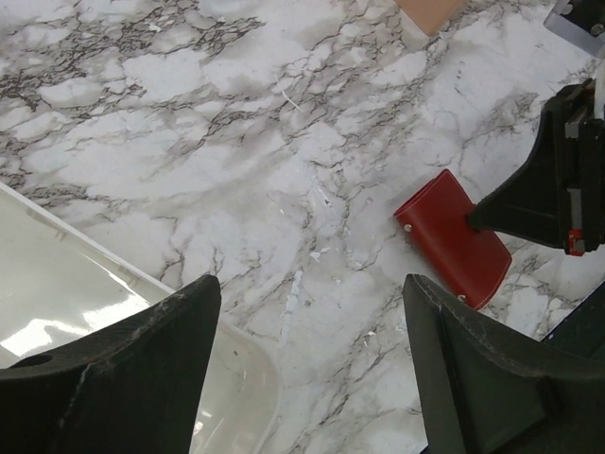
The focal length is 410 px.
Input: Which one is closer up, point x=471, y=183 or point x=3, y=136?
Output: point x=3, y=136
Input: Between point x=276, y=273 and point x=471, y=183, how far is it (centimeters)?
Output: 21.0
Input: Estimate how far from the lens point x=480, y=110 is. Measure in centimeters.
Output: 40.9
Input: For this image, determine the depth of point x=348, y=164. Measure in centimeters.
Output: 35.3
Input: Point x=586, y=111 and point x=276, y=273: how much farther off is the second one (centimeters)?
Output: 9.4
